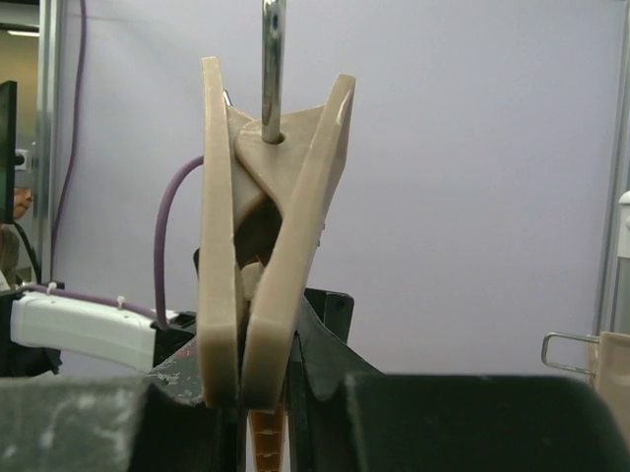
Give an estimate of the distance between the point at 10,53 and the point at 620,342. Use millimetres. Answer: 4167
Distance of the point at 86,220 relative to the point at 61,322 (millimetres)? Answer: 373
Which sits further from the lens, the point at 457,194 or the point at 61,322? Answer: point at 457,194
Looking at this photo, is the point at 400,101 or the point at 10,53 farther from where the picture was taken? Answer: point at 10,53
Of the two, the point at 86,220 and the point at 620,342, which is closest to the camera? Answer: point at 620,342
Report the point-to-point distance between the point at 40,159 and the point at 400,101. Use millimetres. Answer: 643
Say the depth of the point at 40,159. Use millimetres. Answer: 716
